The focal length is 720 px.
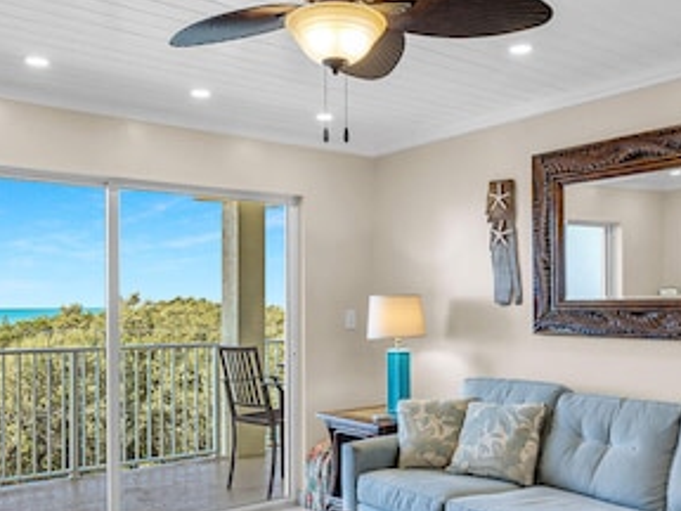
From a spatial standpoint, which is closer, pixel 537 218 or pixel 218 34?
pixel 218 34

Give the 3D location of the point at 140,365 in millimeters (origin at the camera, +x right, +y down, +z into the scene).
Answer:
(-1459, 809, 5300)

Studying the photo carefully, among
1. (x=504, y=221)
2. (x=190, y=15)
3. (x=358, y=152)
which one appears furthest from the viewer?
(x=358, y=152)

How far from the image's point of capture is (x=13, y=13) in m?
2.89

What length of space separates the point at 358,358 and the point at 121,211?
1.97 m

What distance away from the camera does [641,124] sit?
370 centimetres

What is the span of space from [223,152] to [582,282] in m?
2.35

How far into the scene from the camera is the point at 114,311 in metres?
4.28

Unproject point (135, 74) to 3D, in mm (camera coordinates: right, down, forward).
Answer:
(-1023, -904, 3664)

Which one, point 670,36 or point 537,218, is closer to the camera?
point 670,36

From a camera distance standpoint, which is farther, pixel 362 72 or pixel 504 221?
pixel 504 221

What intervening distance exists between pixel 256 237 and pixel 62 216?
133 centimetres

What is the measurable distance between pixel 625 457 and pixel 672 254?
3.36ft

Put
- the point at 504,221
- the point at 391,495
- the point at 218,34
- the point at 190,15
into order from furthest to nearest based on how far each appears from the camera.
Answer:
the point at 504,221 → the point at 391,495 → the point at 190,15 → the point at 218,34

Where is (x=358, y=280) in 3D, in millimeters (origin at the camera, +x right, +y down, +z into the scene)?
(135, 186, 5304)

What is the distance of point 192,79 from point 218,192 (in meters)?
1.10

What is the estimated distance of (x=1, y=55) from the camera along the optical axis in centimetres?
339

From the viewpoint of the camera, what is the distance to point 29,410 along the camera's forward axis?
5.08 meters

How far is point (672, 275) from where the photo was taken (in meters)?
3.52

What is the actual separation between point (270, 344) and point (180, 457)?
48.6 inches

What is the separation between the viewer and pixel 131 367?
17.1 ft

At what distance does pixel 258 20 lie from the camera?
7.24 feet

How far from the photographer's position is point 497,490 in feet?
11.2
